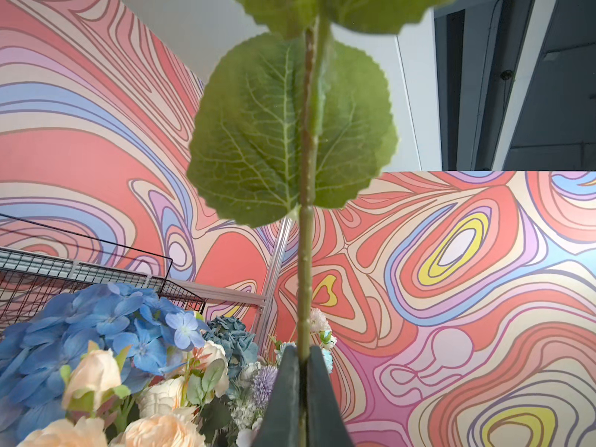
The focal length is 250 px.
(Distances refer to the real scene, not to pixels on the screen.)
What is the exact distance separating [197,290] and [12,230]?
1.179ft

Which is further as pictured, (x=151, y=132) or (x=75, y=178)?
(x=151, y=132)

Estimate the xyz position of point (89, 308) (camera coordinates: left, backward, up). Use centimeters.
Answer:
(17.4, -21.2, -6.7)

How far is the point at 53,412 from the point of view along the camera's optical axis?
16.4cm

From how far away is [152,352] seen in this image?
0.701 ft

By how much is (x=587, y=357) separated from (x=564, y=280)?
143 millimetres

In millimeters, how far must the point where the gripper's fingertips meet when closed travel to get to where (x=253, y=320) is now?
858

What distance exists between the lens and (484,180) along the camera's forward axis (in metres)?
0.683

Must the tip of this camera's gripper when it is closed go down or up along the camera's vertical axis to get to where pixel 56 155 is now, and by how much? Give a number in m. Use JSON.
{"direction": "up", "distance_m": 0.163}

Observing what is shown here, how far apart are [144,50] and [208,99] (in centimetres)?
65.1

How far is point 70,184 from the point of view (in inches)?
18.34

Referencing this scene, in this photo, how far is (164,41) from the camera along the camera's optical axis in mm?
591

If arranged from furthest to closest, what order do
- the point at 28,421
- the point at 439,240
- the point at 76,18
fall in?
1. the point at 439,240
2. the point at 76,18
3. the point at 28,421

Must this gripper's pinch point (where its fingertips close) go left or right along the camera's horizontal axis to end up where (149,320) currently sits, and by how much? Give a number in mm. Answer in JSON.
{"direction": "left", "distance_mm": 131}

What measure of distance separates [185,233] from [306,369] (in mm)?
660

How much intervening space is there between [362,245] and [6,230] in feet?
2.583

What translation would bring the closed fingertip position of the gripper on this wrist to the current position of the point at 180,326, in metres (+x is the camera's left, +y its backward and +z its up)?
(0.111, -0.145, -0.042)

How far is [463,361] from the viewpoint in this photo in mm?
598

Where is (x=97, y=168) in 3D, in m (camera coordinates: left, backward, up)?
(0.398, -0.498, 0.101)

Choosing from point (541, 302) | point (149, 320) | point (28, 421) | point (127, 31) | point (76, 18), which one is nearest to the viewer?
point (28, 421)

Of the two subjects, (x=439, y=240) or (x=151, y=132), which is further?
(x=439, y=240)

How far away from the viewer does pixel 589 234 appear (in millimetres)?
553

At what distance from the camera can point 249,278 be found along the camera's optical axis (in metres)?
0.871

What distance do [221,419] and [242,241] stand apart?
47.8cm

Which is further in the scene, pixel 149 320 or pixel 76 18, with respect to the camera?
pixel 76 18

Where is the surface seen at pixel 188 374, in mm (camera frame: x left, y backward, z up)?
(126, -291, -162)

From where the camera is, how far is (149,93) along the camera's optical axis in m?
0.568
